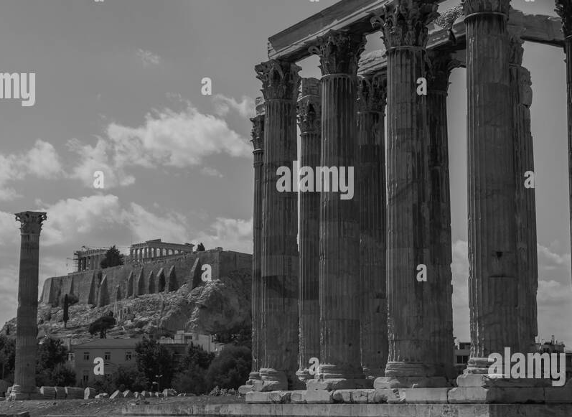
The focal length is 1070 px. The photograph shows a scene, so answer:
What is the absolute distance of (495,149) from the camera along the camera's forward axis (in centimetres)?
3484

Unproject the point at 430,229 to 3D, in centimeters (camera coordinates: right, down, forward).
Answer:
(605, 87, 4441)

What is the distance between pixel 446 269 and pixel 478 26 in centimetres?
1220

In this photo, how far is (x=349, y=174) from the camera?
43.5m

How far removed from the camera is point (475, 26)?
35653 millimetres

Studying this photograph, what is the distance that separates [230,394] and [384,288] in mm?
19368

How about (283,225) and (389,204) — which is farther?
(283,225)

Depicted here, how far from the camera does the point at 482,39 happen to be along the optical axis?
116 ft

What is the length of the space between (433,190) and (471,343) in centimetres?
1222

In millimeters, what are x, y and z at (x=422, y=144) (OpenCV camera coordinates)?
(5069, -2374, 39576)

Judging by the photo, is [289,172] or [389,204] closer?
[389,204]

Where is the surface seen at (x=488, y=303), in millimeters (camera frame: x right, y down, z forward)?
(6491, 3039, 34071)

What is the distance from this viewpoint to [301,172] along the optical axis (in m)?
50.0

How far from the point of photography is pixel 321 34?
45045mm

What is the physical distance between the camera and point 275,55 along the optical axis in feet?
158

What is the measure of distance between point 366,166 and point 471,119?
528 inches

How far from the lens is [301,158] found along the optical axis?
51.1 metres

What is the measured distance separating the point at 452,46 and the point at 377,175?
6828mm

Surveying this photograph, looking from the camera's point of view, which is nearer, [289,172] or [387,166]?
[387,166]

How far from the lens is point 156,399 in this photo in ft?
219

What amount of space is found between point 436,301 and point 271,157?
11.0 meters
